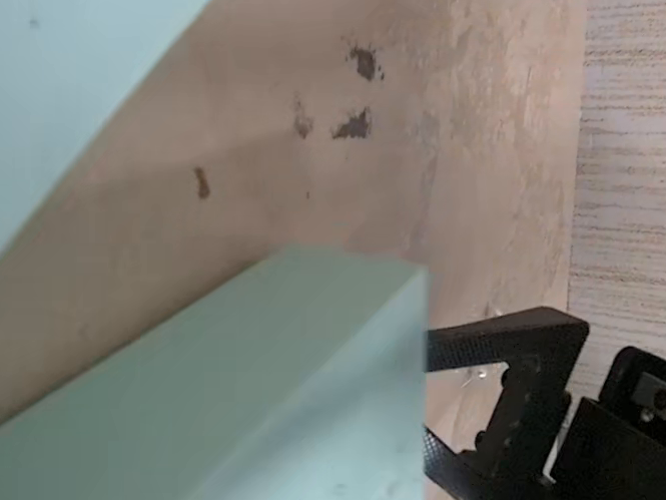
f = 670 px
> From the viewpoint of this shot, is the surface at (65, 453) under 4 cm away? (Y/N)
N
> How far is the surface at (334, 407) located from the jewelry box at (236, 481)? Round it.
A straight line from the surface at (334, 407) to the jewelry box at (236, 481) would be 3 cm long.
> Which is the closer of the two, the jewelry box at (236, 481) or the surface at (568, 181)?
The nearer to the camera, of the jewelry box at (236, 481) and the surface at (568, 181), is the jewelry box at (236, 481).
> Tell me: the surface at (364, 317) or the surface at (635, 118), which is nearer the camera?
The nearer to the camera, of the surface at (364, 317) and the surface at (635, 118), is the surface at (364, 317).
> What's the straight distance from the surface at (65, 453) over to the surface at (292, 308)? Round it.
The Euclidean distance from the surface at (65, 453) to the surface at (292, 308) measures 5 cm.
